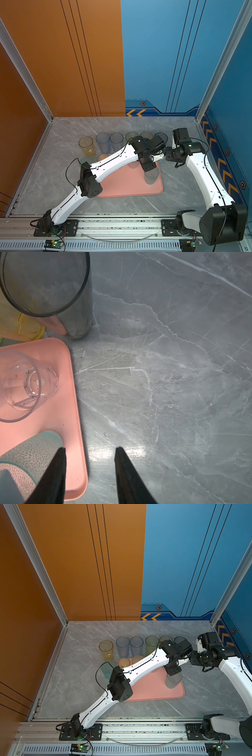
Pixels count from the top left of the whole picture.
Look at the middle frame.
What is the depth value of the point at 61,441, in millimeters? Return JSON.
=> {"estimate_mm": 236}
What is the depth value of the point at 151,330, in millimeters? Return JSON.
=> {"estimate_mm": 264}
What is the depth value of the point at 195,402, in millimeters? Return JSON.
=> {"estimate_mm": 276}
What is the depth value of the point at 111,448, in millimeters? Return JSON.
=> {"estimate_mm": 258}
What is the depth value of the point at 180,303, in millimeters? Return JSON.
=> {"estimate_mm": 271}
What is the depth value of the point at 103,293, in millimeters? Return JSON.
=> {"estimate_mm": 251}
